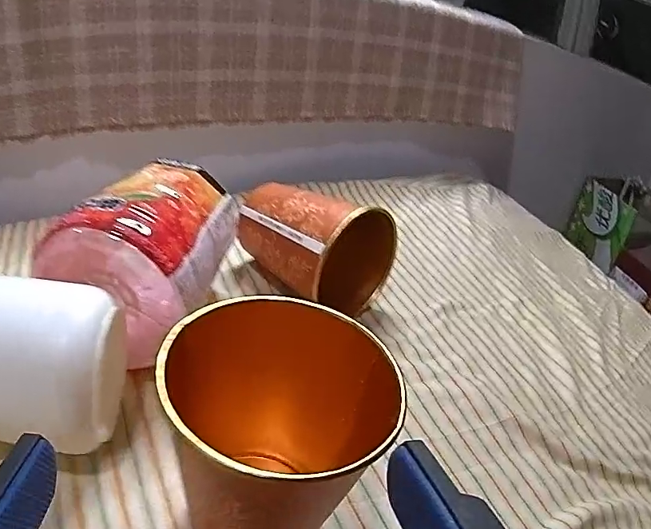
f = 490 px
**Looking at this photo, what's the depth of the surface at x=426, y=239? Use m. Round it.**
0.41 metres from the camera.

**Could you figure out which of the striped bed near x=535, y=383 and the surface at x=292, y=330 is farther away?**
That's the striped bed near x=535, y=383.

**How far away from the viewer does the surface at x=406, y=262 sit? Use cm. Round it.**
37 centimetres or so.

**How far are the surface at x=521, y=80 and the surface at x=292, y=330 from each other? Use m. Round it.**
Roughly 0.54 metres in a straight line.

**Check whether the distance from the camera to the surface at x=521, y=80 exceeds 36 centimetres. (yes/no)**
yes

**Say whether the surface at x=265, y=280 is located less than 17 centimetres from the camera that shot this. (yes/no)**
no

